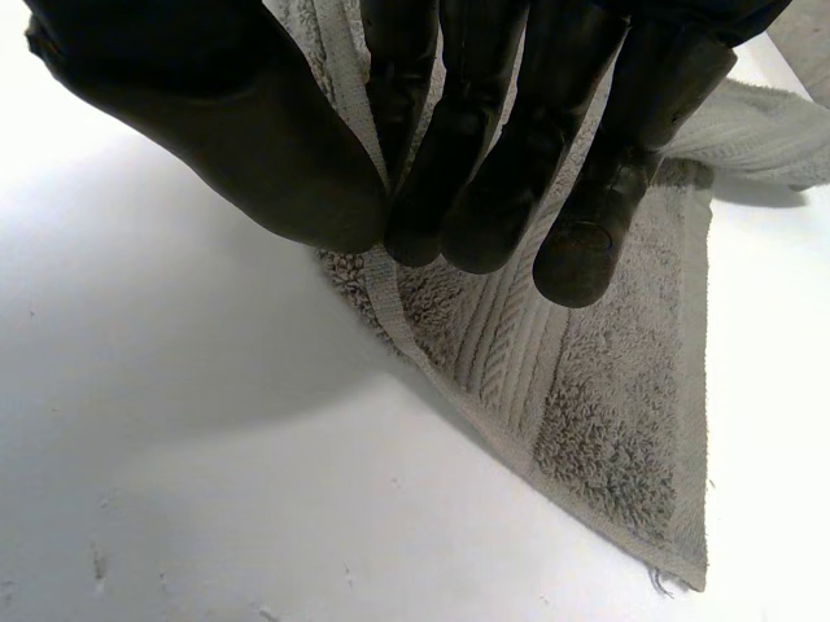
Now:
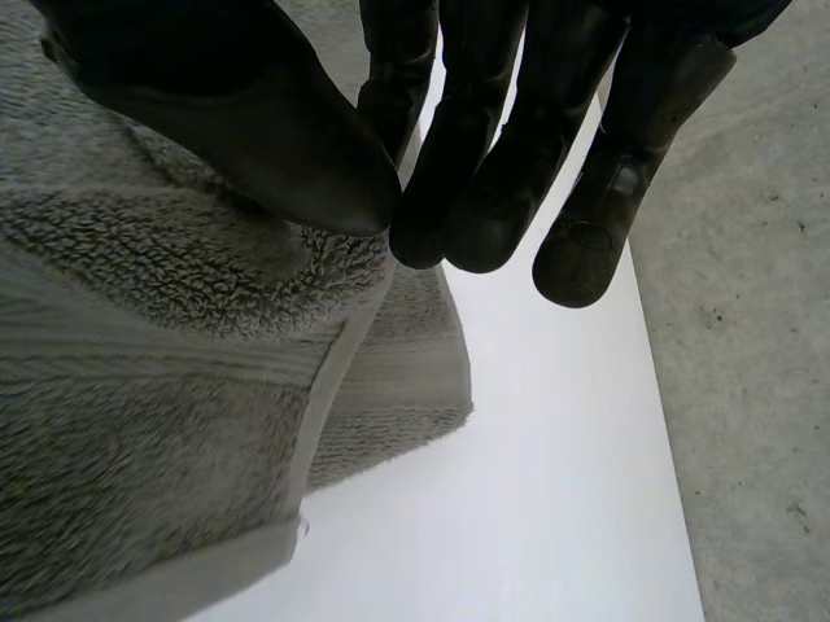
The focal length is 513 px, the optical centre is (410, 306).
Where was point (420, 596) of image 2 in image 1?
out of view
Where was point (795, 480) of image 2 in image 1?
out of view
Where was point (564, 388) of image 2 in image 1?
out of view
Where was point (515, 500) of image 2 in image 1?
out of view
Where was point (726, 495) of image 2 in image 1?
out of view
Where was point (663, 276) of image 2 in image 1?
out of view
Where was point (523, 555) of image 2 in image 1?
out of view
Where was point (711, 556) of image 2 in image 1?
out of view
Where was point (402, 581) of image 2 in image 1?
out of view
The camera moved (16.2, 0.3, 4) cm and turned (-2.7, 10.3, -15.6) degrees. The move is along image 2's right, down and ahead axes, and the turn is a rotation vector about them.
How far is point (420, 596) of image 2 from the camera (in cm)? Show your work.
Same point in image 1: out of view, so can't triangulate
Depth by eye ≈ 25.5 cm
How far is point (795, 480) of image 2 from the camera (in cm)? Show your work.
Same point in image 1: out of view, so can't triangulate
Depth by eye ≈ 50.3 cm
